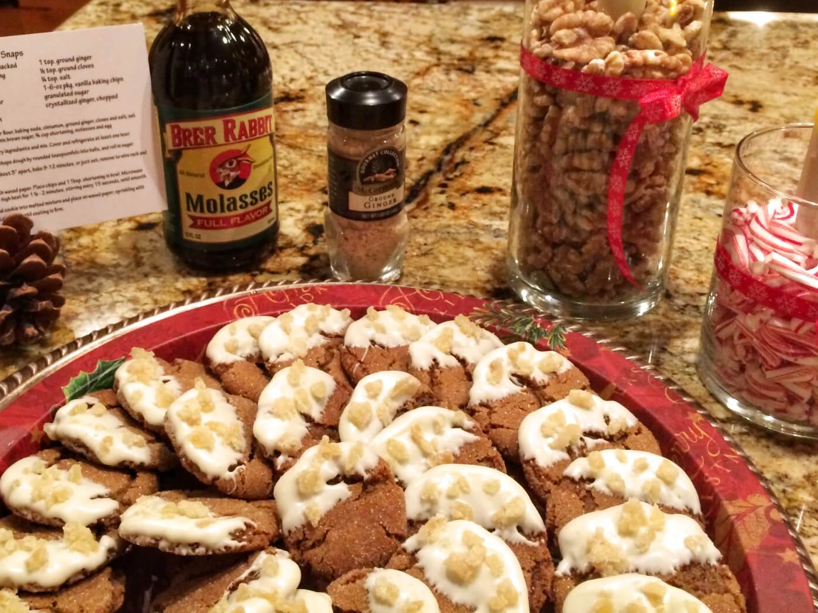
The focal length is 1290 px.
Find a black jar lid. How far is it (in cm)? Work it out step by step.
Pixel: (366, 100)
Edge pixels: (327, 101), (404, 100)
Size in pixels = sqrt((404 - 327)^2 + (101 - 100)^2) = 77 px
Actual size: about 3.8 cm
Distance from the camera = focal length * actual size / size in pixels = 1290 * 3.8 / 77 = 63.7 cm
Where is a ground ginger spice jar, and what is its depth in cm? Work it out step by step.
Pixel: (366, 176)
Edge pixels: (366, 71), (366, 279)
Size in pixels = 279 - 71 = 208 px
Actual size: about 10.7 cm
Distance from the camera = focal length * actual size / size in pixels = 1290 * 10.7 / 208 = 66.4 cm
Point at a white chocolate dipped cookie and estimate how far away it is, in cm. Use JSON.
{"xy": [32, 554], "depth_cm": 50.5}
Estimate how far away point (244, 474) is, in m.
0.544
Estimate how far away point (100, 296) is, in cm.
71.4
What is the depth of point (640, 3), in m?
0.606
